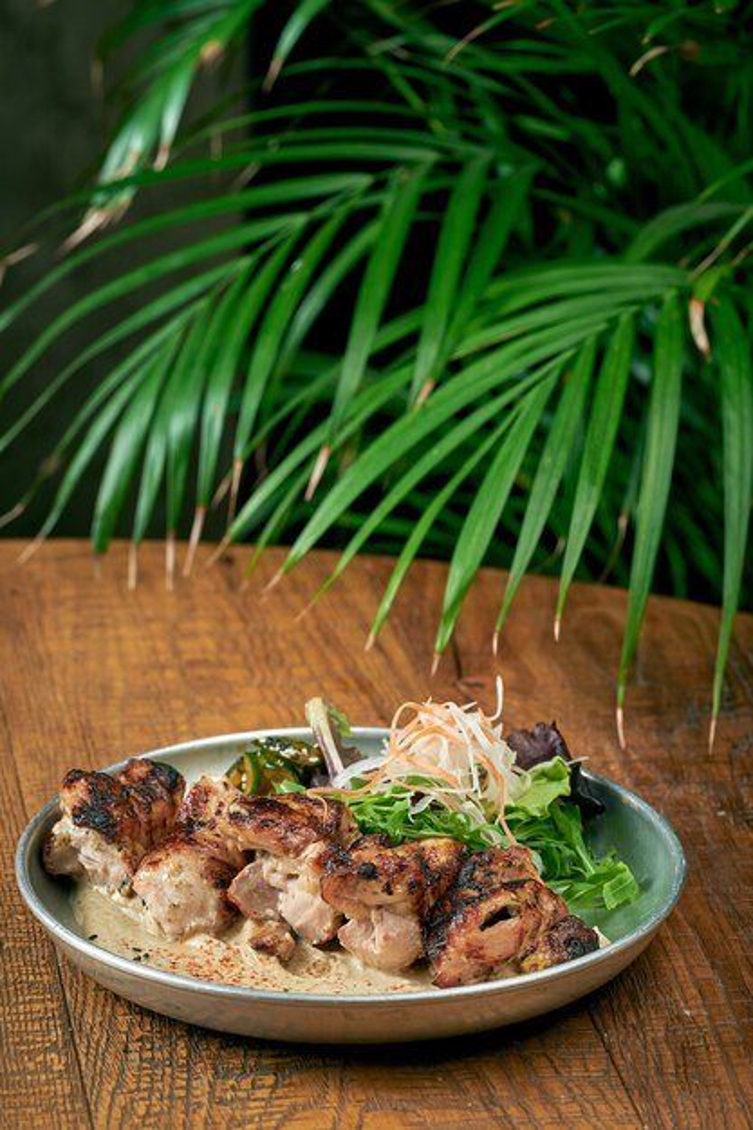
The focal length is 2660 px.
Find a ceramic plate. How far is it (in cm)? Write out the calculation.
Pixel: (374, 1009)
Edge pixels: (60, 944), (656, 928)
Size in the image = sqrt((656 - 60)^2 + (944 - 928)^2) = 596 px
Actual size ≈ 20.5 cm
Distance from the camera = focal length * actual size / size in the image = 2660 * 20.5 / 596 = 91.5 cm
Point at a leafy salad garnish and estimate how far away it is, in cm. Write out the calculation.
Pixel: (454, 789)
Edge pixels: (255, 742), (627, 865)
Size in the image = sqrt((627 - 255)^2 + (865 - 742)^2) = 392 px
Actual size ≈ 15.1 cm
Distance from the camera = focal length * actual size / size in the image = 2660 * 15.1 / 392 = 102.5 cm
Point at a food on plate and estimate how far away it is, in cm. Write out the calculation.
Pixel: (354, 851)
Edge pixels: (46, 851), (625, 867)
Size in the image = sqrt((625 - 46)^2 + (867 - 851)^2) = 579 px
Actual size ≈ 21.2 cm
Distance from the camera = focal length * actual size / size in the image = 2660 * 21.2 / 579 = 97.4 cm
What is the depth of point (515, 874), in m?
0.951
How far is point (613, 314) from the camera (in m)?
1.313
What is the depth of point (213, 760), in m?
1.114
